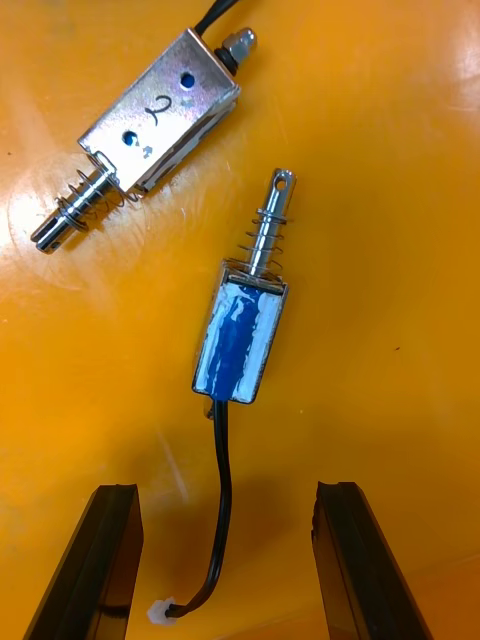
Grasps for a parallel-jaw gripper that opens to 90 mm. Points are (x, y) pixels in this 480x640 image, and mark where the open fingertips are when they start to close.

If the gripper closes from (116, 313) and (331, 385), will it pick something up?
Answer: Yes

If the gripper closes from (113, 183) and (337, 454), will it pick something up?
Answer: No

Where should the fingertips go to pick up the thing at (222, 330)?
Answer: [[115, 380], [349, 342]]

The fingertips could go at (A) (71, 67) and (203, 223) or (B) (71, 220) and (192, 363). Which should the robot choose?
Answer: A

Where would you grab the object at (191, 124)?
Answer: [[80, 77], [202, 213]]

